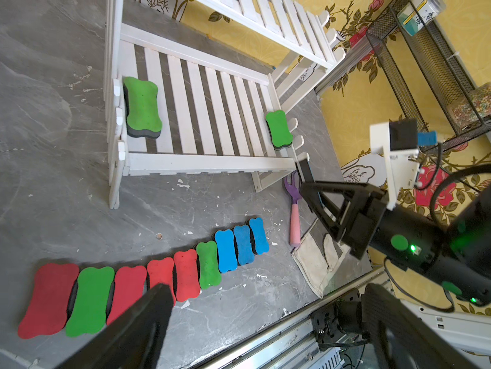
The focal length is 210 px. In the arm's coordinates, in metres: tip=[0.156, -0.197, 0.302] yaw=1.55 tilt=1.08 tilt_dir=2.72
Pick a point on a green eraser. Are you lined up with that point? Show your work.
Green eraser: at (143, 122)
Spot straight below the gripper: (148, 294)
Error right in the picture ≈ -0.069 m
Error up in the picture ≈ 0.171 m
Picture right, in the arm's axes = (cos(yaw), sin(yaw)) = (cos(1.55), sin(1.55)) = (0.021, 1.000)
Picture up, in the arm's axes = (-sin(yaw), cos(yaw)) = (-1.000, 0.021)
Move = error right · picture right + error up · picture up = -0.069 · (0.021, 1.000) + 0.171 · (-1.000, 0.021) = (-0.172, -0.065) m
Target = tip + move = (0.156, -0.197) + (-0.172, -0.065) = (-0.016, -0.262) m
Length of the move = √((-0.172)² + (-0.065)²) = 0.184 m
Lined up (within 0.02 m)? 0.184 ≥ 0.02, so no
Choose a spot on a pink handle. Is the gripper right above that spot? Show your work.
Pink handle: at (295, 218)
Spot straight below the gripper: (148, 294)
Error right in the picture ≈ 0.304 m
Error up in the picture ≈ 0.160 m
Picture right, in the arm's axes = (cos(yaw), sin(yaw)) = (cos(1.55), sin(1.55)) = (0.021, 1.000)
Picture up, in the arm's axes = (-sin(yaw), cos(yaw)) = (-1.000, 0.021)
Move = error right · picture right + error up · picture up = 0.304 · (0.021, 1.000) + 0.160 · (-1.000, 0.021) = (-0.154, 0.307) m
Target = tip + move = (0.156, -0.197) + (-0.154, 0.307) = (0.002, 0.110) m
Length of the move = √((-0.154)² + 0.307²) = 0.343 m
Lined up (within 0.02 m)? 0.343 ≥ 0.02, so no
